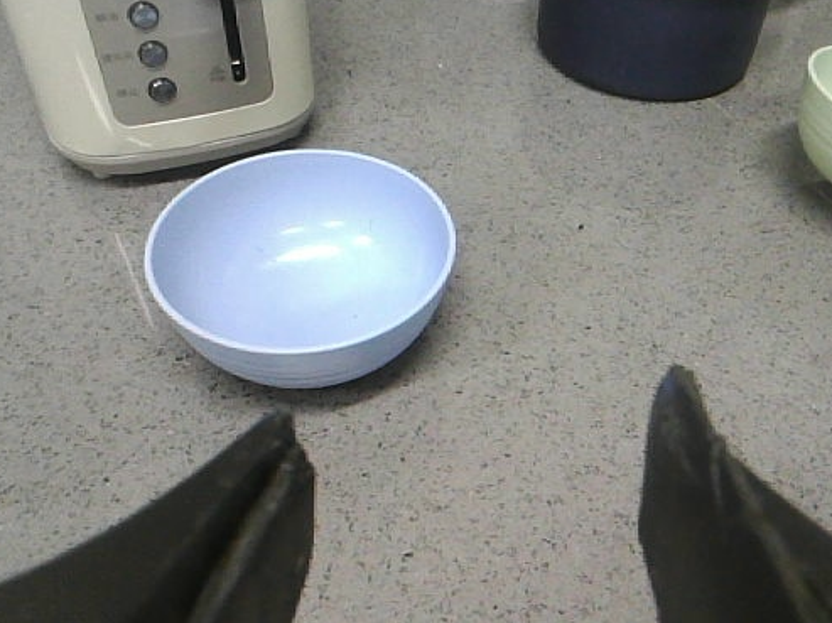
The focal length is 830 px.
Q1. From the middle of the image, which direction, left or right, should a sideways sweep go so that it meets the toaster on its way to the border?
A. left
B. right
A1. A

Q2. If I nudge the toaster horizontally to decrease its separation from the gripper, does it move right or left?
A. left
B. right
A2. B

